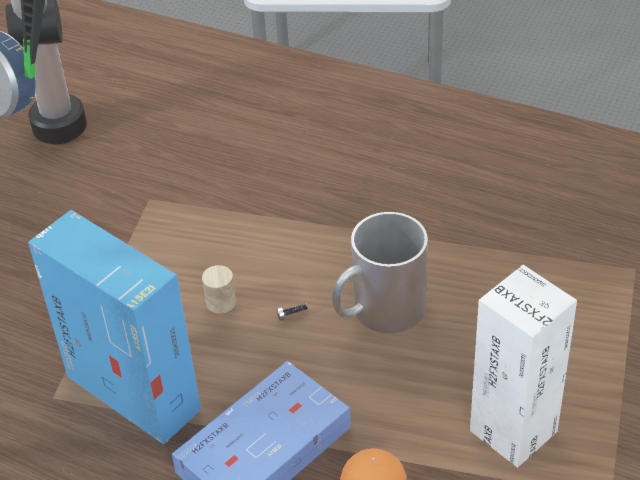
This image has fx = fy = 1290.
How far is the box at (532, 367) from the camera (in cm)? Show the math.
Physical size ≈ 9.2 cm
Opposite edges: (475, 359), (565, 373)
Size in the image = √((565 − 475)² + (373 − 359)²) = 91 px
Depth = focal length × physical size / size in the image = 1290 × 9.2 / 91 = 130.4 cm
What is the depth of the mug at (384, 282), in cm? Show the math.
Physical size ≈ 13.9 cm
Opposite edges: (369, 328), (407, 215)
Size in the image = √((407 − 369)² + (328 − 215)²) = 119 px
Depth = focal length × physical size / size in the image = 1290 × 13.9 / 119 = 150.7 cm
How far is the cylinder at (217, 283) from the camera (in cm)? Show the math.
Physical size ≈ 5.4 cm
Opposite edges: (215, 266), (222, 312)
Size in the image = √((222 − 215)² + (312 − 266)²) = 47 px
Depth = focal length × physical size / size in the image = 1290 × 5.4 / 47 = 148.2 cm
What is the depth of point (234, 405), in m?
1.365
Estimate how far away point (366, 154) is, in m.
1.690
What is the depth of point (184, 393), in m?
1.364
